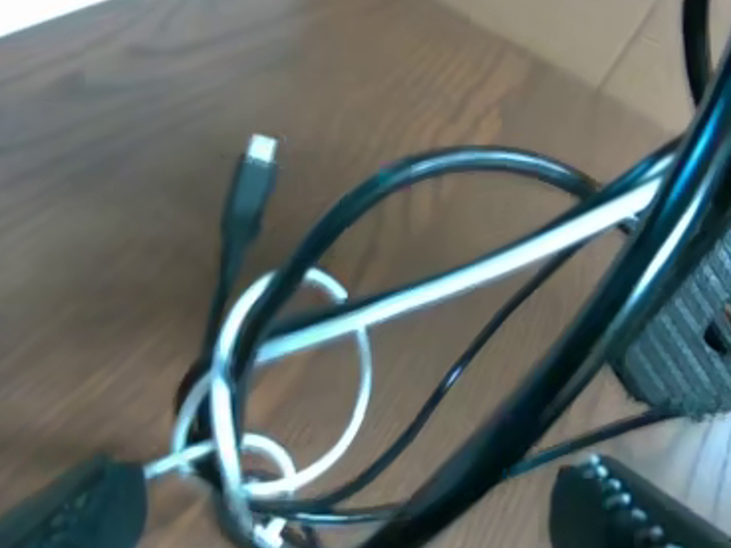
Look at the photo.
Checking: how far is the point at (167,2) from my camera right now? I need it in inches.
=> About 23.3 in from the camera.
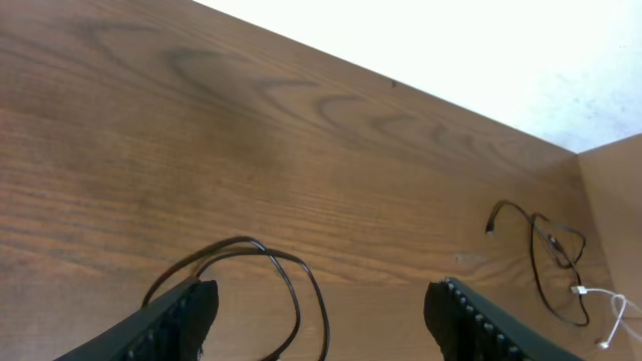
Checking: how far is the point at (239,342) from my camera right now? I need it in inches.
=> About 13.2 in from the camera.
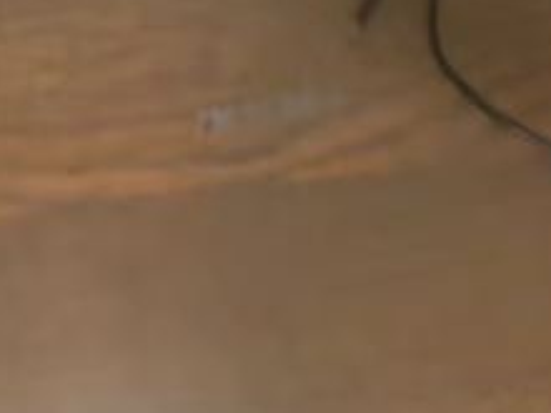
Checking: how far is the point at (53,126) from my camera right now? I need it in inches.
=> About 19.3 in from the camera.
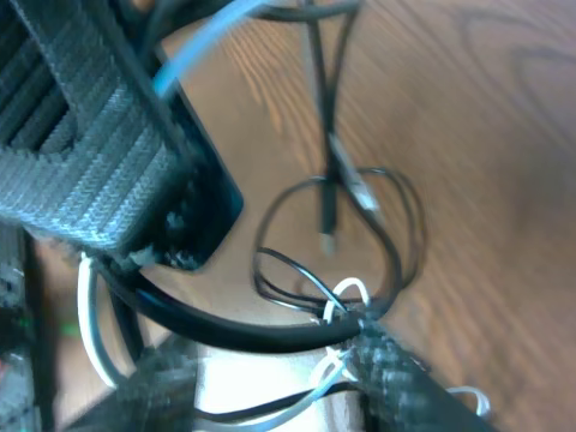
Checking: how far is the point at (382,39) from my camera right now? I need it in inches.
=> About 19.2 in from the camera.
